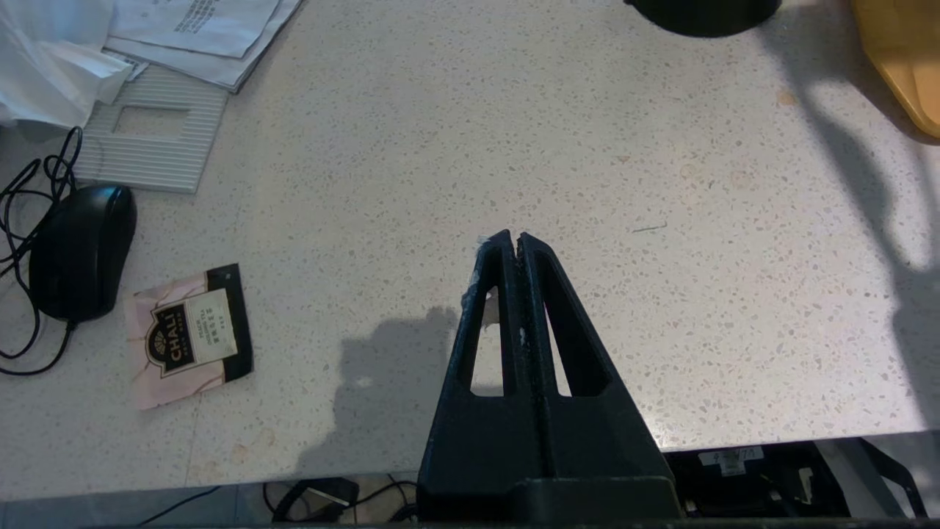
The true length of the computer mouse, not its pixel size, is 112 millimetres.
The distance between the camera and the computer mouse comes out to 376 millimetres.
